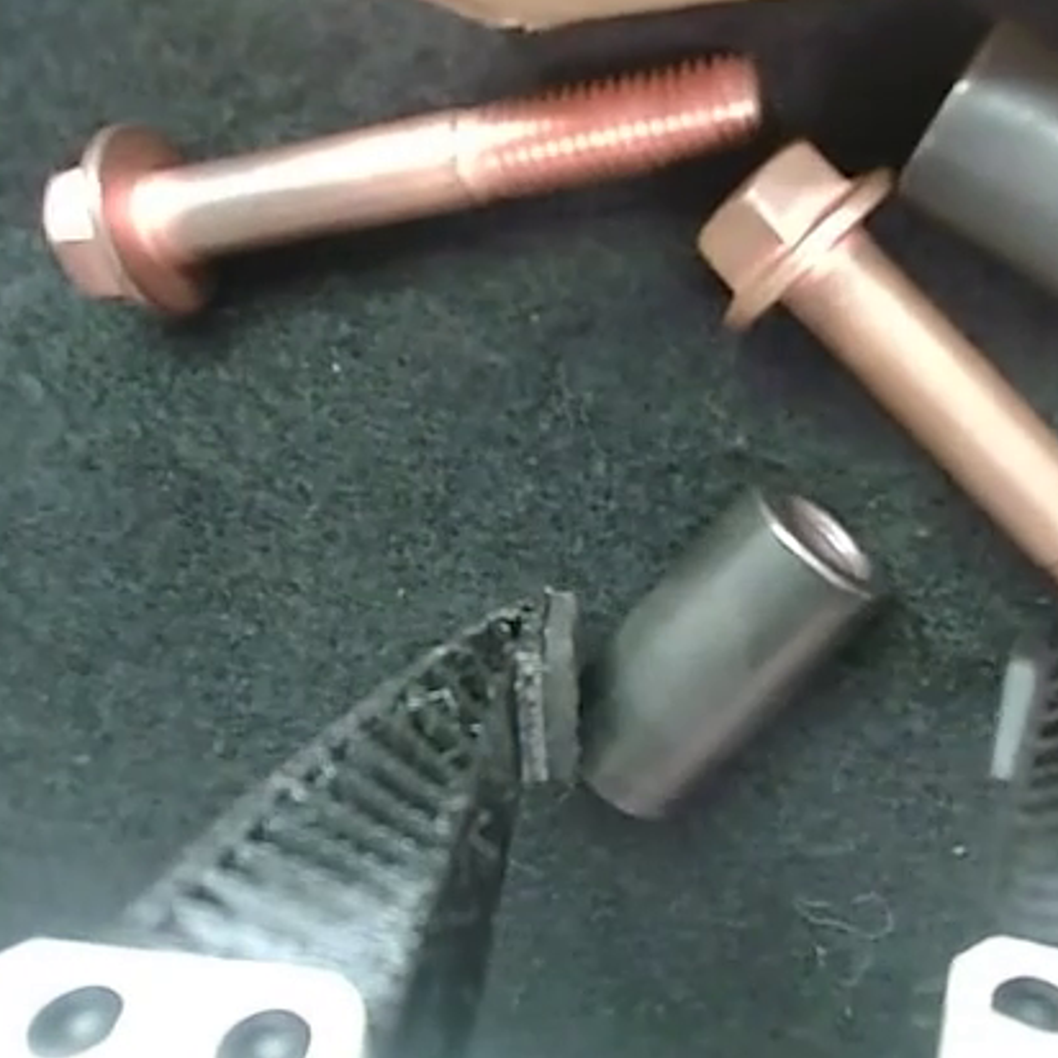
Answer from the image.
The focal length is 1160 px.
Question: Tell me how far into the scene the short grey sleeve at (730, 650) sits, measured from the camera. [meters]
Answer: 0.120

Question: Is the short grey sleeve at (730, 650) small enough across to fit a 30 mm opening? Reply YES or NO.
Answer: YES.

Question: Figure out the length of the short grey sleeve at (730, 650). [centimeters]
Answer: 4.0

